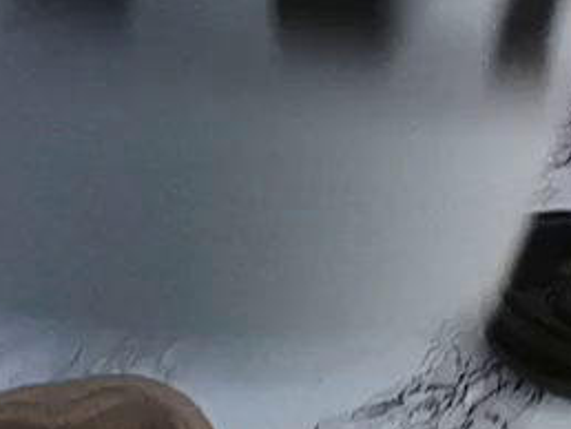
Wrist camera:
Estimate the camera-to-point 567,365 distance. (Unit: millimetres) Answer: 247 mm
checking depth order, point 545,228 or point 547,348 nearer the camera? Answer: Point 547,348
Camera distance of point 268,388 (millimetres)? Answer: 296 mm
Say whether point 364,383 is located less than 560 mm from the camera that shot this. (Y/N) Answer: Y
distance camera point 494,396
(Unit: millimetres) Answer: 279 mm
